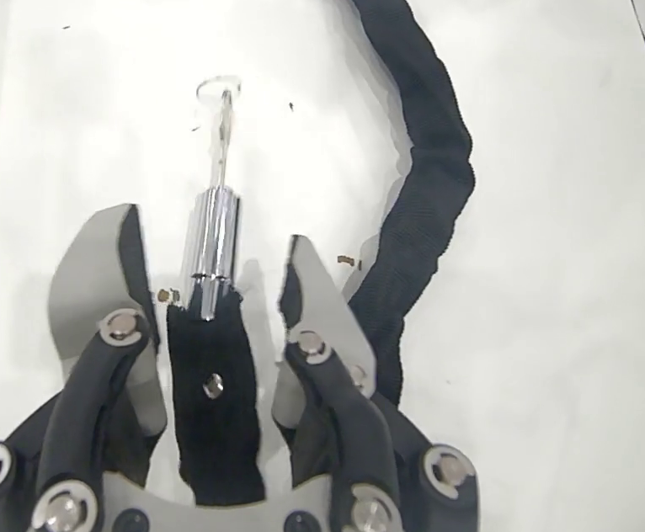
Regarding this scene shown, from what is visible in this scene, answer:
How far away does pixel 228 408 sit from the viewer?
0.15m

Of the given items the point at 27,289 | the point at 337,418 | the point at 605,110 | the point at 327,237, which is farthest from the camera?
the point at 605,110

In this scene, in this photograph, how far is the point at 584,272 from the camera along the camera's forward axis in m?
0.23

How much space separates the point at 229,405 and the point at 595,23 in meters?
0.30

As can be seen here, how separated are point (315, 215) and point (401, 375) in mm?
75

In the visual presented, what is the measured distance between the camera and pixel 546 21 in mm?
249

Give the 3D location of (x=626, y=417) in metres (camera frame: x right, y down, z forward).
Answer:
(0.146, 0.073, 0.227)

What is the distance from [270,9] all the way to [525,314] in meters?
0.19

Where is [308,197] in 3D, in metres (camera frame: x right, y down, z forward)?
(-0.006, -0.031, 0.185)

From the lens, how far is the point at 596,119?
0.818 ft

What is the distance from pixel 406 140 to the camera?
20.6cm

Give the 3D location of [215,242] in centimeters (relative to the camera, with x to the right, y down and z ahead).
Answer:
(-4.2, -0.9, 15.5)

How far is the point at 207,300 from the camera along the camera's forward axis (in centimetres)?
15.2

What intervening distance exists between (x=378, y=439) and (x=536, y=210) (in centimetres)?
18.7

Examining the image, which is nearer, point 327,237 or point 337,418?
point 337,418

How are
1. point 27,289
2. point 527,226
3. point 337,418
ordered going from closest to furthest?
point 337,418 < point 27,289 < point 527,226

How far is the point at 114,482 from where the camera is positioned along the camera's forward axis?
6.0 cm

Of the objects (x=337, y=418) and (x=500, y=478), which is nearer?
(x=337, y=418)

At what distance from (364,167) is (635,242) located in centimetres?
15.4

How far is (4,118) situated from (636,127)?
1.086 feet

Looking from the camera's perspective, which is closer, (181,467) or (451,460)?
(451,460)

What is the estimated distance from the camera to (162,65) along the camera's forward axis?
16.9cm

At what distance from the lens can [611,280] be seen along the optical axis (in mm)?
236
